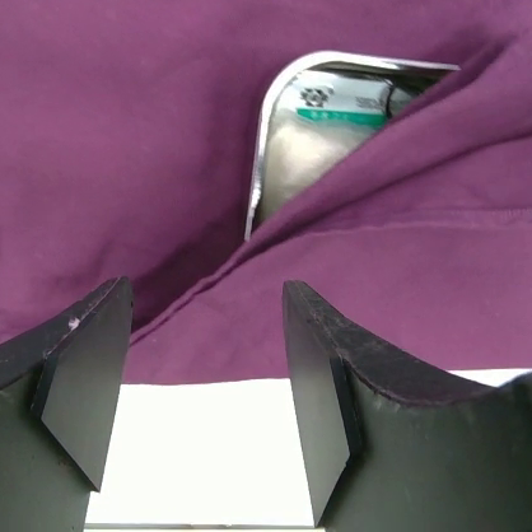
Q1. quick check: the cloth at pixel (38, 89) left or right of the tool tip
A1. Left.

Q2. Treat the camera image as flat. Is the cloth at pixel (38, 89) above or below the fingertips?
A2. Above.

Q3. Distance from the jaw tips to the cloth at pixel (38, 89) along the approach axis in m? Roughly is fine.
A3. 0.11 m.

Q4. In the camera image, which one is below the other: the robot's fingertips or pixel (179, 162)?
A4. The robot's fingertips.

